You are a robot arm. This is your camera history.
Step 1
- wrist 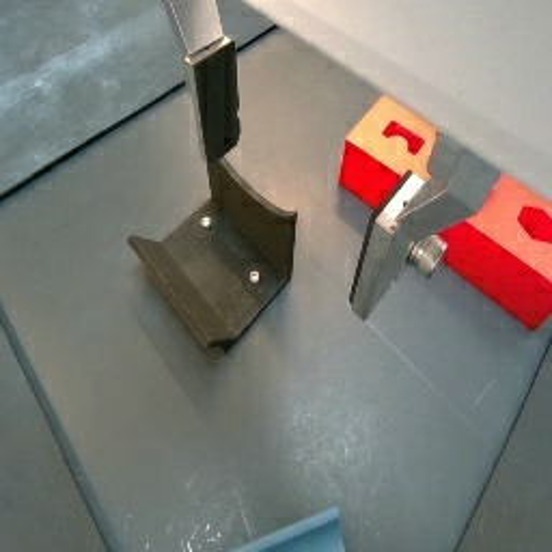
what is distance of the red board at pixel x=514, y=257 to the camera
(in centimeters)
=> 29.9 cm
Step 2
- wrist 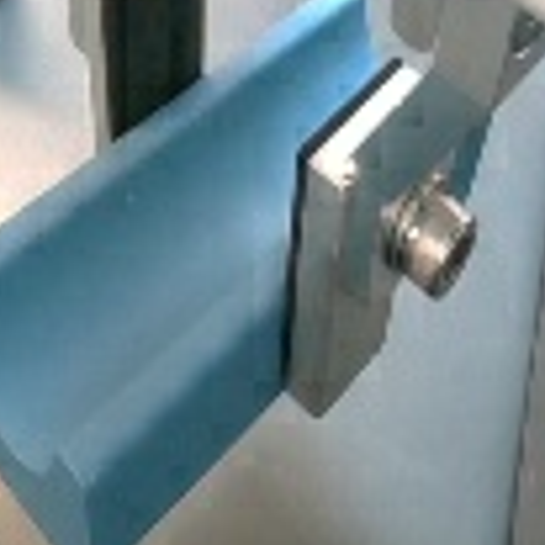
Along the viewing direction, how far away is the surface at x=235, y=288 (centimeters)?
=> 12.2 cm
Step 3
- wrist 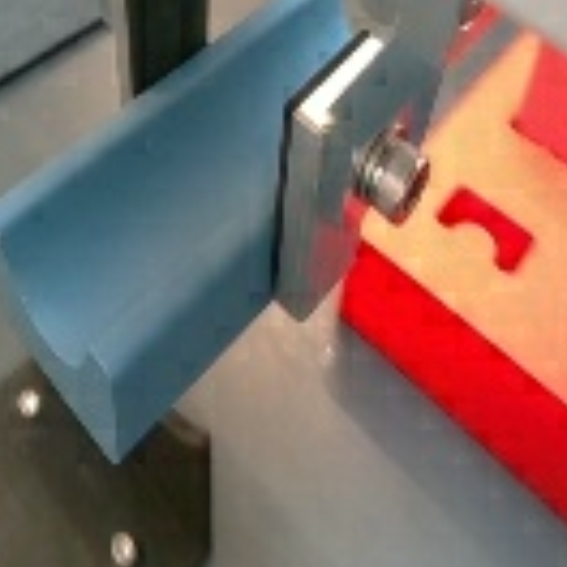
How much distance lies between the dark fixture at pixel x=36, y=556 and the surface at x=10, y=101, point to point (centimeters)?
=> 25.3 cm
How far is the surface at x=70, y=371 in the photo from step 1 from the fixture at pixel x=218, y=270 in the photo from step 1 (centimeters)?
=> 15.0 cm
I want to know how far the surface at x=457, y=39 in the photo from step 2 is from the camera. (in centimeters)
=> 11.0 cm
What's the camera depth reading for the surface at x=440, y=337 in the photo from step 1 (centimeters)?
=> 31.6 cm
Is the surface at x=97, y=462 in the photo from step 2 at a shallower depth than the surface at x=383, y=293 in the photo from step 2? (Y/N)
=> Y
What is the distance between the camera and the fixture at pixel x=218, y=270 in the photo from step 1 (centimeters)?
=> 33.8 cm
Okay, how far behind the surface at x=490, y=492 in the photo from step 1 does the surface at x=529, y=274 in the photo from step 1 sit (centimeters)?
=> 4.8 cm
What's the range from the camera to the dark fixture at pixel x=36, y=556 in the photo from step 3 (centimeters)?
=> 27.5 cm
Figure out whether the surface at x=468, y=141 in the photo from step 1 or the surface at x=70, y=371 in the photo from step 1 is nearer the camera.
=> The surface at x=468, y=141 in the photo from step 1
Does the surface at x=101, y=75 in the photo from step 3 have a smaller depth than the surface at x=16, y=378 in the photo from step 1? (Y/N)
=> N
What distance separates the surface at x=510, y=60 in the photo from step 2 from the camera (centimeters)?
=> 10.7 cm
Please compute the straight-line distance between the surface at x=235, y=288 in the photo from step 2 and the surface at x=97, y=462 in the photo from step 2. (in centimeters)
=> 3.1 cm
